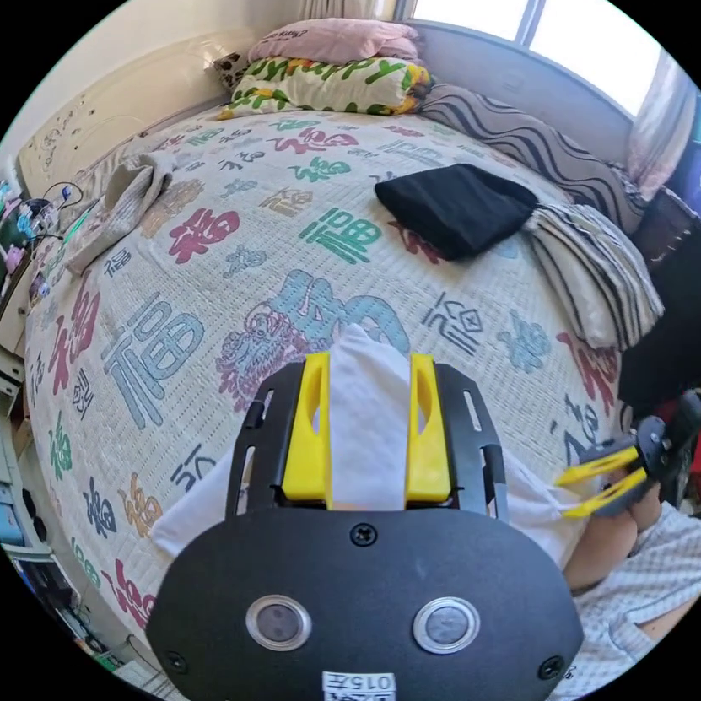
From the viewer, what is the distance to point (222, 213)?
34.6cm

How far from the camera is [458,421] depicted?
0.079 metres

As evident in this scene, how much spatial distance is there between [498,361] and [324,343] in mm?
213

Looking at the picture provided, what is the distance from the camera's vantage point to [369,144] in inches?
18.95

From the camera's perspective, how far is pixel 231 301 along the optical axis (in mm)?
274

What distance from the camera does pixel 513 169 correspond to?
0.569 meters

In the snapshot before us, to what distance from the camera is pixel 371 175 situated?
0.393 m

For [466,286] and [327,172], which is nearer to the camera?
[466,286]

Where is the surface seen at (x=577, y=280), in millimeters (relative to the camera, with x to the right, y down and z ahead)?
(372, -117, 266)

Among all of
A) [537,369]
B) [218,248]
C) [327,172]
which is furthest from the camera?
[327,172]

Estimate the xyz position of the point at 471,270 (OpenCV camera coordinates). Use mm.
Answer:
(178, -120, 312)

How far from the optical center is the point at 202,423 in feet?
0.702

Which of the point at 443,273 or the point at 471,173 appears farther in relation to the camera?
the point at 471,173

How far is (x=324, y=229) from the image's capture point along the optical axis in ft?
1.054

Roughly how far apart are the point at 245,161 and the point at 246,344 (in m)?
0.501

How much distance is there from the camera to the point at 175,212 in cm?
35.8

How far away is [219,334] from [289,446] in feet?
0.754

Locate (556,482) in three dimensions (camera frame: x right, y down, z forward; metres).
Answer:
(0.251, 0.167, 0.194)

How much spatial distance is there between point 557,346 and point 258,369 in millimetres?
411

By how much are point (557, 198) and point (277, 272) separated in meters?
0.975

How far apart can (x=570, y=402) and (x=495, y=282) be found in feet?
0.700

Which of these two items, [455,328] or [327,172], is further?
[327,172]

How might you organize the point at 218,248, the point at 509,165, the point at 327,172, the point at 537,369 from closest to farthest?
1. the point at 537,369
2. the point at 218,248
3. the point at 327,172
4. the point at 509,165
